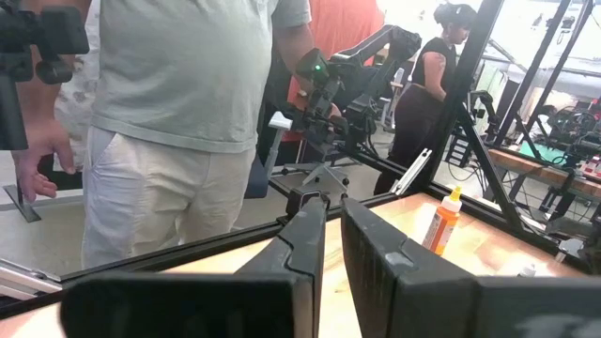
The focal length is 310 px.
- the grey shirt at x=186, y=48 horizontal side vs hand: left
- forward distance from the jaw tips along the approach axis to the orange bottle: 294 millimeters
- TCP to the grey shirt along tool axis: 383 millimeters
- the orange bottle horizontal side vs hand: right
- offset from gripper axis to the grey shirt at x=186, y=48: 181 millimeters left / 67 millimeters up
